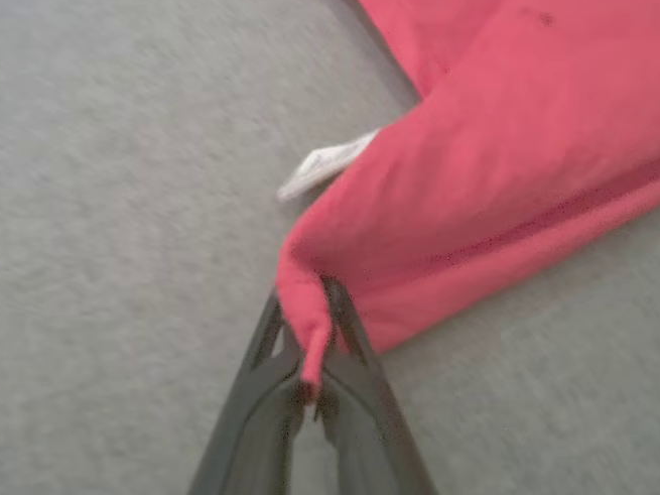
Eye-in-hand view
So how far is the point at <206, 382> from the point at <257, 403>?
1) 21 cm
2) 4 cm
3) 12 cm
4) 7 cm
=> 2
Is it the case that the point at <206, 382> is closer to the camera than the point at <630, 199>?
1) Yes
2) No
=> 1
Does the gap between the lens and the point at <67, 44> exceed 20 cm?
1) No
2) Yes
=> 1
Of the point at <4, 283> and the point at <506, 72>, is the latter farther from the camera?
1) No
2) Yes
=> 2
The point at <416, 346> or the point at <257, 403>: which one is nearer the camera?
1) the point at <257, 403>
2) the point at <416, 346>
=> 1
